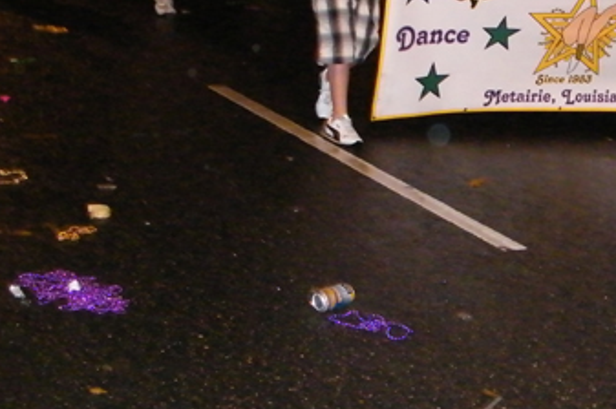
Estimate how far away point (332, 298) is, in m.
5.340
